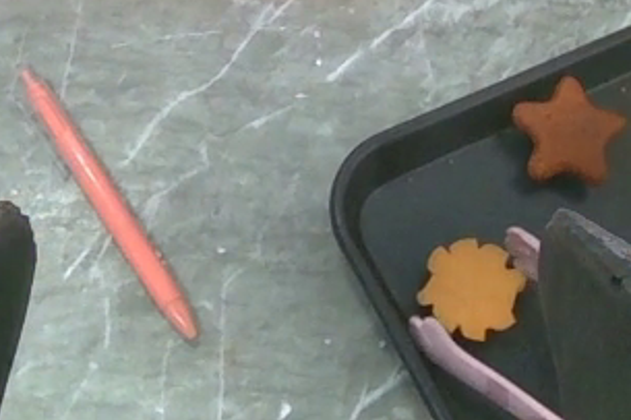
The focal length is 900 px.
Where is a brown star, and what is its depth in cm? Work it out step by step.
Pixel: (569, 131)
Endpoints: (517, 125), (620, 133)
Span in pixels = sqrt((620 - 517)**2 + (133 - 125)**2) = 103 px
Physical span ~ 4.7 cm
Distance from the camera = focal length * physical span / span in pixels = 900 * 4.7 / 103 = 41.1 cm
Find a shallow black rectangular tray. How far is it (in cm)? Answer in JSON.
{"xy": [433, 189], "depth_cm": 40.8}
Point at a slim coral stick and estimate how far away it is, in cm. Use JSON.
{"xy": [110, 203], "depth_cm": 37.9}
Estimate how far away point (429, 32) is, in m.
0.45
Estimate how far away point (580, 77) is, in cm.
42.8
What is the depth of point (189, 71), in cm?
42.1
